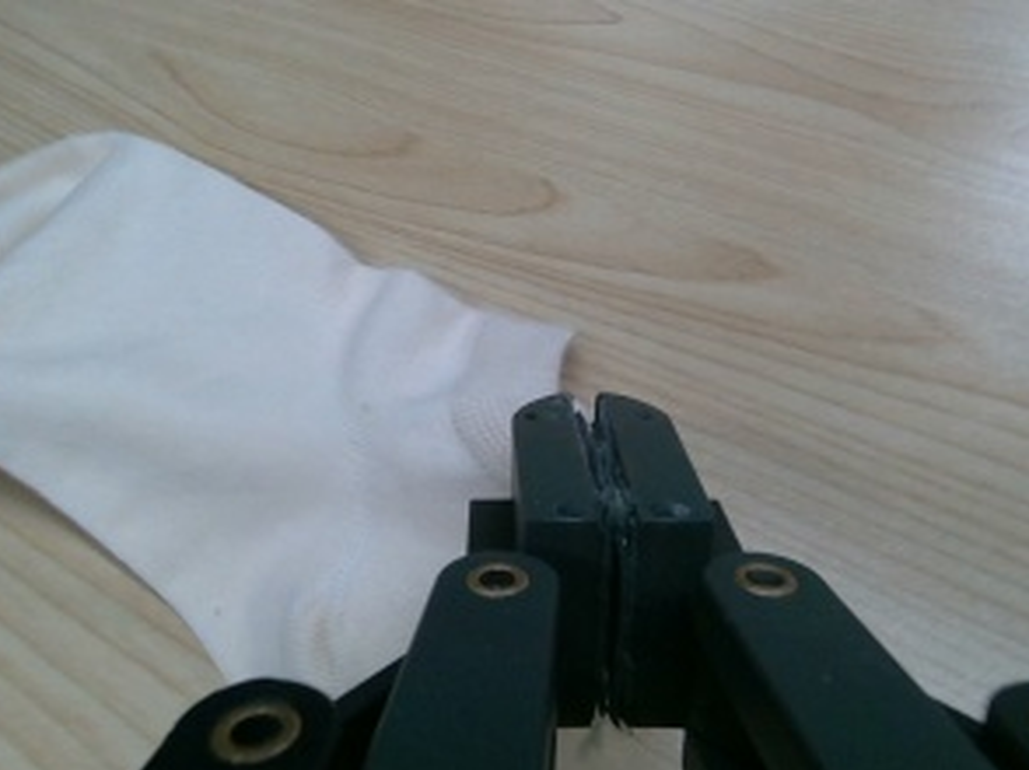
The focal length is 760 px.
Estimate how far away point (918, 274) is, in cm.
14.6
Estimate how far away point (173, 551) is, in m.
0.128
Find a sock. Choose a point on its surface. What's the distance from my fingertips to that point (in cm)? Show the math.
Where the fingertips would meet: pixel (583, 478), depth ≈ 11.2 cm
Sock: pixel (243, 393), depth ≈ 13.7 cm
Ahead = object depth - fingertip depth = 13.7 - 11.2 = 2.5 cm
Right of the fingertips ≈ -5.9 cm
Down from the fingertips ≈ -1.3 cm
Distance = sqrt(ahead^2 + right^2 + down^2) = sqrt(2.5^2 + (-5.9)^2 + (-1.3)^2) = 6.5 cm
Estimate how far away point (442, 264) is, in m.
0.166
